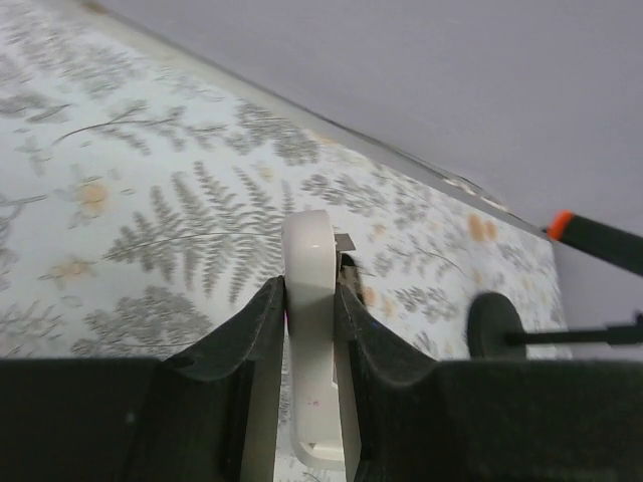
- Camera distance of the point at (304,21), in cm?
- Approximately 28.7 cm
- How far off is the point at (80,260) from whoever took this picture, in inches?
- Approximately 8.2 in
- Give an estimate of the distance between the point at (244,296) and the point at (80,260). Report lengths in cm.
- Approximately 10.1 cm
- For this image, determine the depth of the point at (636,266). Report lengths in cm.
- Approximately 35.0 cm
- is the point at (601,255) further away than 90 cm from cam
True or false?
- False
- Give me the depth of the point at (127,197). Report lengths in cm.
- Approximately 23.2 cm
